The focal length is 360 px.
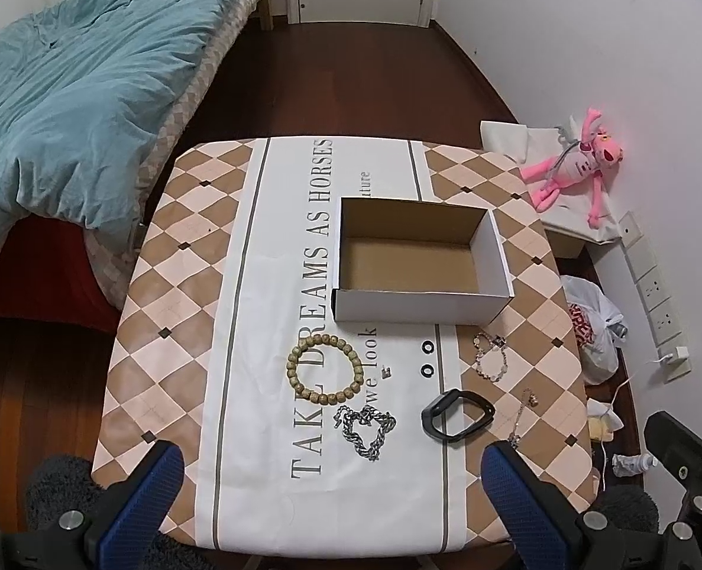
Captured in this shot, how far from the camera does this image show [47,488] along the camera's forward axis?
24.4 cm

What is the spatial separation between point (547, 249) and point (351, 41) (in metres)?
1.952

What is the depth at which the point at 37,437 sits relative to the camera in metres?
0.648

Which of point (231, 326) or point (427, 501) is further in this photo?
point (231, 326)

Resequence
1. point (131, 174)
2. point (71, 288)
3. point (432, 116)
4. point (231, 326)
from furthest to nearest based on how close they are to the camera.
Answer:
point (432, 116) → point (71, 288) → point (131, 174) → point (231, 326)

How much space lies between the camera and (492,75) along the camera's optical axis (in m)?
1.432

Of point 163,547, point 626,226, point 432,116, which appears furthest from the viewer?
point 432,116

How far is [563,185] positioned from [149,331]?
1.050 m

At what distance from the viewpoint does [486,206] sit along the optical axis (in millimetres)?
501

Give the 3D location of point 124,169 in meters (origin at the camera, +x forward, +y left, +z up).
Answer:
(0.436, 0.322, 0.180)

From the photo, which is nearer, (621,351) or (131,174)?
(131,174)

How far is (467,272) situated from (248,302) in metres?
0.265

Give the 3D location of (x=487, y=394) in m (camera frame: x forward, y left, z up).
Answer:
(0.359, -0.149, -0.114)

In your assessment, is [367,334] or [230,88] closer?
[367,334]

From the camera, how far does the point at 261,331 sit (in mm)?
383

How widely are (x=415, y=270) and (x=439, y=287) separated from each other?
0.034 metres

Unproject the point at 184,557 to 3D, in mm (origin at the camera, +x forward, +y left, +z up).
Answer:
(242, 156, -251)

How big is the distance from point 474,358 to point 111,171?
0.532 metres

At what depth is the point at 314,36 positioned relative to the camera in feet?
6.056

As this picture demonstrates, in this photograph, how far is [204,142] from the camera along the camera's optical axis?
1.242 m

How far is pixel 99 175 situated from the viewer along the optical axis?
1.316 feet

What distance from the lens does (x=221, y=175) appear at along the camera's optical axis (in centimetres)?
50.6

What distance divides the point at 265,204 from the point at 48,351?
2.839ft
